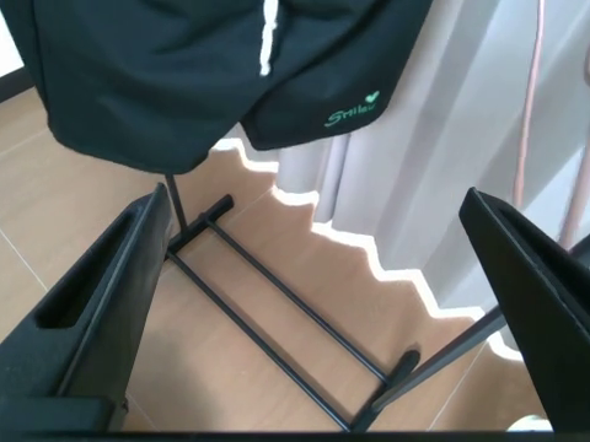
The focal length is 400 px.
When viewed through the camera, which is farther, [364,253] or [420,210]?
[364,253]

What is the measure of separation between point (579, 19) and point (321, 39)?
440 millimetres

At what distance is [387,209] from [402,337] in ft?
1.252

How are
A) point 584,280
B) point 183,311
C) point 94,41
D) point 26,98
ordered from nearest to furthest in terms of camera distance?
point 584,280, point 94,41, point 183,311, point 26,98

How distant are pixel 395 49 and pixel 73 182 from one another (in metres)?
1.316

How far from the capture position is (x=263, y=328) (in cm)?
117.1

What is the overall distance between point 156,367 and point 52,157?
91.5 cm

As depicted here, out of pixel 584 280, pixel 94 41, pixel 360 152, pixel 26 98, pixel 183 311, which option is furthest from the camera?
pixel 26 98

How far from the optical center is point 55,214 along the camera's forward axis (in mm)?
1325

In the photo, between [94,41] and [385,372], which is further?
[385,372]

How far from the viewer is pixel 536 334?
11.7 centimetres

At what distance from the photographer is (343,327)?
1.188m

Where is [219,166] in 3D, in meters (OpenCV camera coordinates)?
(-0.286, -0.207, 1.514)

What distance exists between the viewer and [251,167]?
1.516m

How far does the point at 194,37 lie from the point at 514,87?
0.577 m

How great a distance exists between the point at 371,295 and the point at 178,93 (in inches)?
36.85

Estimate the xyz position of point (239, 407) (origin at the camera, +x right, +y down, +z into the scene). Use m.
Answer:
(-0.147, 0.494, 1.047)

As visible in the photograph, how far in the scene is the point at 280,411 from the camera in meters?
1.048

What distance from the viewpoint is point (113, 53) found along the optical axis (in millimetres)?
440

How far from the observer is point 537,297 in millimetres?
115

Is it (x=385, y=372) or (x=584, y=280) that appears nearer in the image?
(x=584, y=280)

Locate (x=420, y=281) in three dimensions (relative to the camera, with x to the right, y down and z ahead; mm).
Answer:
(399, 193, 1263)

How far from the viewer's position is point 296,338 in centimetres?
116.0
